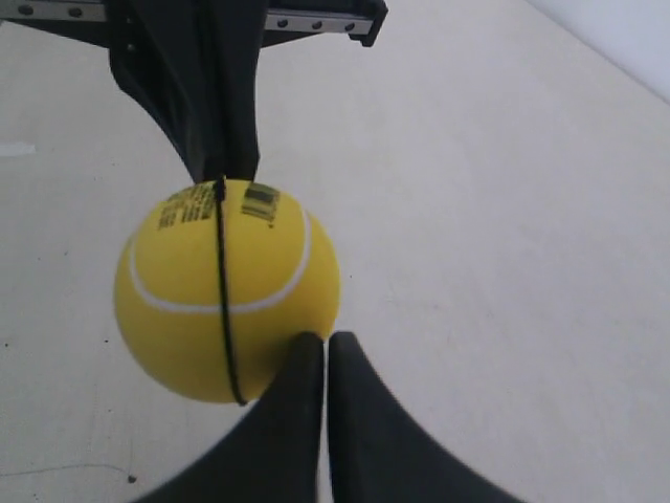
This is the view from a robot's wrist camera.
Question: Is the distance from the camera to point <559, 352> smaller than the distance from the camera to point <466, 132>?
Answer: yes

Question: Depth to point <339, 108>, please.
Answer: 492 mm

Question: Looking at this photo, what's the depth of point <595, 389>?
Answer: 269 mm

